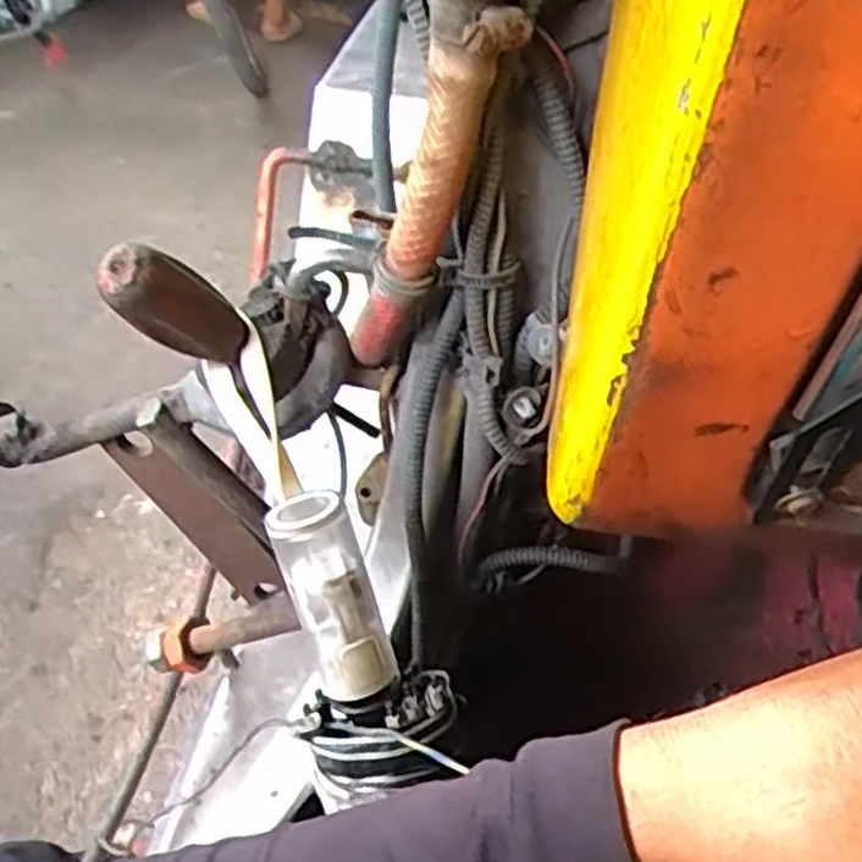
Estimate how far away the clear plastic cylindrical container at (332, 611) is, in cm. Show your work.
Opposite edges: (298, 494), (367, 700)
Real span: about 8.6 cm
Span in the image = sqrt((367 - 298)^2 + (700 - 494)^2) = 217 px
Focal length: about 920 px
Distance from the camera = focal length * real span / span in the image = 920 * 8.6 / 217 = 36.5 cm
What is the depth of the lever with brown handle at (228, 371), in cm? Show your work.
Opposite edges: (103, 256), (299, 491)
Real span: about 11.7 cm
Span in the image = sqrt((299 - 103)^2 + (491 - 256)^2) = 306 px
Distance from the camera = focal length * real span / span in the image = 920 * 11.7 / 306 = 35.2 cm
